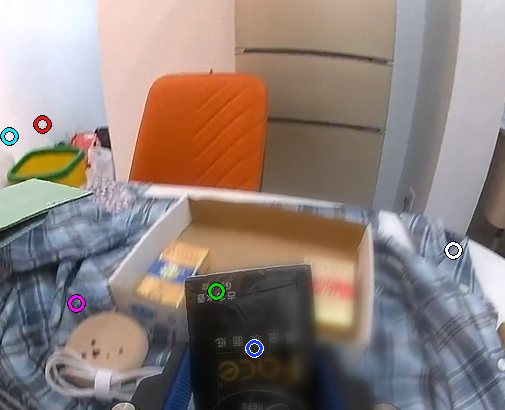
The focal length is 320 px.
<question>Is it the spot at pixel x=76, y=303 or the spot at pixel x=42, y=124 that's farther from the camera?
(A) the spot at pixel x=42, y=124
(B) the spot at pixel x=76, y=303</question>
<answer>(A)</answer>
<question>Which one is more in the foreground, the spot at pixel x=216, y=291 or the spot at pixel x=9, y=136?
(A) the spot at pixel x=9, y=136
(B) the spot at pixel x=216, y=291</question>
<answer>(B)</answer>
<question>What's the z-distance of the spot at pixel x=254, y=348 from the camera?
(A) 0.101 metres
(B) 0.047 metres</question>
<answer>(A)</answer>
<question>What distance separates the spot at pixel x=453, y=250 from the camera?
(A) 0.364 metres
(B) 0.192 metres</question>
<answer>(A)</answer>
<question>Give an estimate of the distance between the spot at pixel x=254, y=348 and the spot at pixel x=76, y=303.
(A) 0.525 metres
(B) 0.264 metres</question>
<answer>(B)</answer>
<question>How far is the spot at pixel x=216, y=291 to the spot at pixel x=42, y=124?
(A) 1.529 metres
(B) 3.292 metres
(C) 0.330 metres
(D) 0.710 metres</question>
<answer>(B)</answer>
